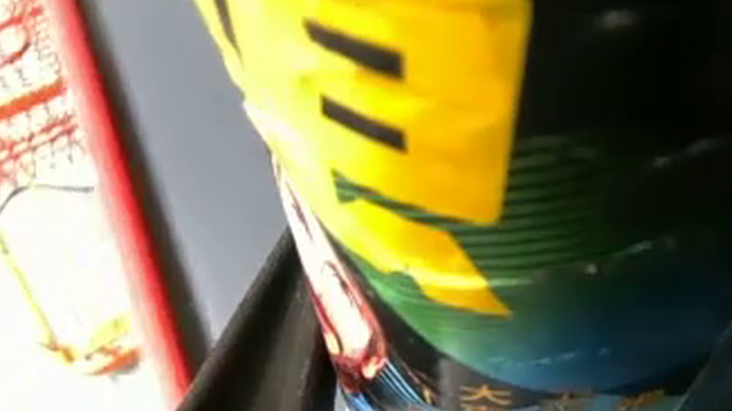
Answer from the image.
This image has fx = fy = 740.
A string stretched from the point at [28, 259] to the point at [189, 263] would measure 3.8 feet.
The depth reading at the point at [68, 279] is 4.1 feet.
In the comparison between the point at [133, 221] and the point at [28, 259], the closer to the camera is the point at [133, 221].
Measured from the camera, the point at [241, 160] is 0.8 feet away.
